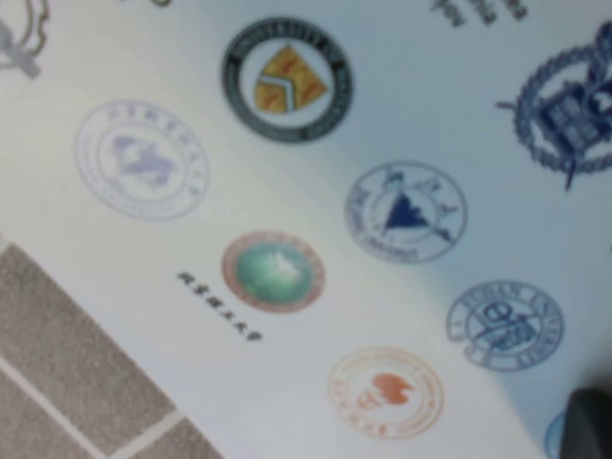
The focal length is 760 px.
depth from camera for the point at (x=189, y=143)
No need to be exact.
11 centimetres.

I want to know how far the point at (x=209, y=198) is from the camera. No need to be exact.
12 centimetres.

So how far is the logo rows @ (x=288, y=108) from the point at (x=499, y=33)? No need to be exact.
3 centimetres.

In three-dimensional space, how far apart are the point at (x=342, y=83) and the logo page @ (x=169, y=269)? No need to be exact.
4 centimetres.

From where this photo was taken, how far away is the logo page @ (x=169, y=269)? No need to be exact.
12 centimetres.

